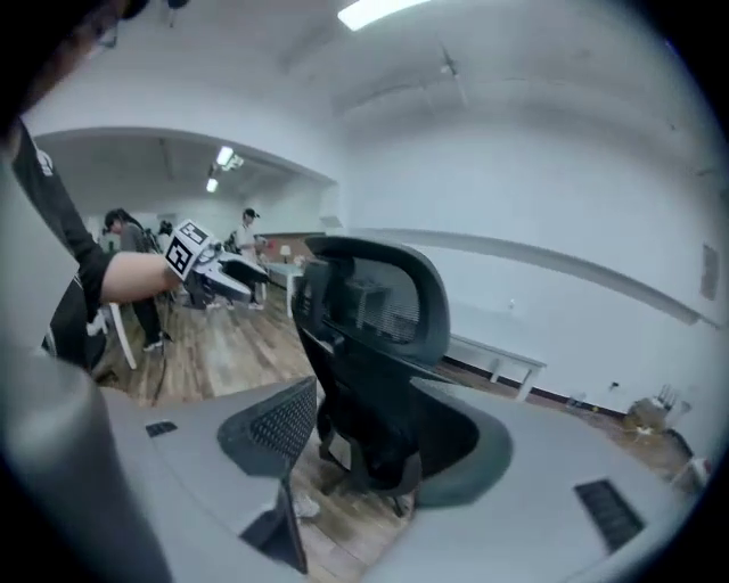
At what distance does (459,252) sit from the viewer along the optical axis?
5.480 ft

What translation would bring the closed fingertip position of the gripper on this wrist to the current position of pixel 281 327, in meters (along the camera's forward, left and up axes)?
(2.094, 1.130, -0.434)

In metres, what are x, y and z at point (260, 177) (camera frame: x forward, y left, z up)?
(3.705, 2.817, 3.101)

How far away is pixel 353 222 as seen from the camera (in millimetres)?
2296

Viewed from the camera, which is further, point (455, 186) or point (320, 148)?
point (320, 148)

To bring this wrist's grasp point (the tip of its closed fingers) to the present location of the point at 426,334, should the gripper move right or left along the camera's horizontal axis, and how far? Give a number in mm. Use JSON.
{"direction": "right", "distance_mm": 95}

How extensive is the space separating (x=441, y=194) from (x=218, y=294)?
1999 mm

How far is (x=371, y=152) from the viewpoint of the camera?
1.949 meters

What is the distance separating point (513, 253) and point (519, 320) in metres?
0.668

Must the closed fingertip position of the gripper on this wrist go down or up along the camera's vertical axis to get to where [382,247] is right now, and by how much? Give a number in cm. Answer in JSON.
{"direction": "up", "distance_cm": 11.0}

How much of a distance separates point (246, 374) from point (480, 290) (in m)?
2.374

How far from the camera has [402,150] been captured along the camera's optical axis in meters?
1.718

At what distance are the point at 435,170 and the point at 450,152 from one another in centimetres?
26.5

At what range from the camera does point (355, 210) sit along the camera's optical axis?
2.242 metres

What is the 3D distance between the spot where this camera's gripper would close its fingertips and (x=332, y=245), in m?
0.202

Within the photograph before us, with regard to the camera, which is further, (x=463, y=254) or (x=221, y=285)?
(x=463, y=254)

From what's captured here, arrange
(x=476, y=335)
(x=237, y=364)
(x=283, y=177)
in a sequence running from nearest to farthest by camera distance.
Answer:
(x=237, y=364), (x=476, y=335), (x=283, y=177)

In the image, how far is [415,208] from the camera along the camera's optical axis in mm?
1783

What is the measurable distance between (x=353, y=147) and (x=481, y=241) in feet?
7.184

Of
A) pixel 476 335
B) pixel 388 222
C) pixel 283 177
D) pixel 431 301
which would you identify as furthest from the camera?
pixel 283 177

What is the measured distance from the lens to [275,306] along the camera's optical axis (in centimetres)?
285.0

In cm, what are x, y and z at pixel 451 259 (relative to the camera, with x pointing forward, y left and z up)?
(173.2, -94.0, 35.7)

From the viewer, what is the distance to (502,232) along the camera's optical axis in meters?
1.309

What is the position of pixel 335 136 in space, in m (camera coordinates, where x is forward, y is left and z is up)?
(1.882, 0.407, 2.162)

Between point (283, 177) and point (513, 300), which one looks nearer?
point (513, 300)

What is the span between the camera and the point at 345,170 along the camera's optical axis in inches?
86.74

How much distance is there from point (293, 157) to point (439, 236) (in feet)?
6.223
